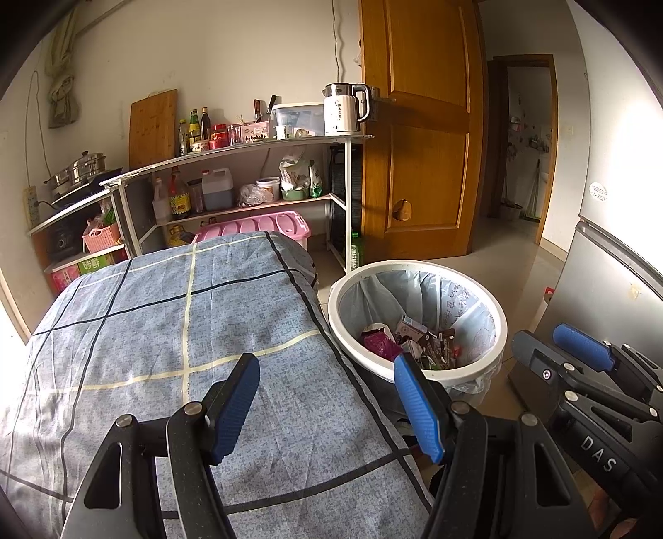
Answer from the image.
Input: Give me the range from the camera to pixel (366, 179). (in meters)
Output: 1.17
Input: Distance of pixel (367, 417) from the lens, in meters?
Output: 0.19
Input: Is pixel (177, 210) nearer the camera than pixel (506, 227), or is it the reverse?
Output: pixel (177, 210)
